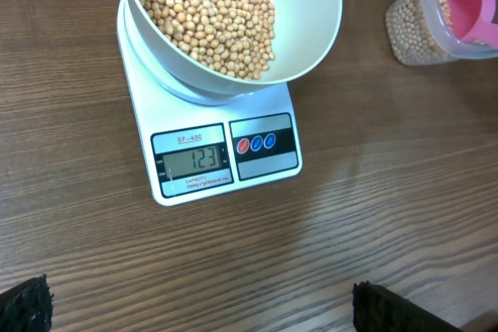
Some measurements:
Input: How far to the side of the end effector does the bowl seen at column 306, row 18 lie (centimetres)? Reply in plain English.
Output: I need to move sideways to line up with the bowl seen at column 306, row 18, and the move is 8.1 cm right.
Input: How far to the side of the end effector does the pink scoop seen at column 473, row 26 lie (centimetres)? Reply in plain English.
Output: I need to move sideways to line up with the pink scoop seen at column 473, row 26, and the move is 27.8 cm right.
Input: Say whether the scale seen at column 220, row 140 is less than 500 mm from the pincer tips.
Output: yes
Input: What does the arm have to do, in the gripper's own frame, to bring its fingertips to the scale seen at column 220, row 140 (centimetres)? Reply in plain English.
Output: Measured from the fingertips in the end effector's frame, the scale seen at column 220, row 140 lies 0.8 cm right, 2.4 cm down and 21.0 cm forward.
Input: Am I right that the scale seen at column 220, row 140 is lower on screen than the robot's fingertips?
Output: No.
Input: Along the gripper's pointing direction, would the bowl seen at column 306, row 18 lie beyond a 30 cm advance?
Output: no
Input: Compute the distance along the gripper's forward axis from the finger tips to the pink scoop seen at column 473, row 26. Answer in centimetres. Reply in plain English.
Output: Looking down the gripper's axis, the fingertips are behind the pink scoop seen at column 473, row 26 by 31.1 cm.
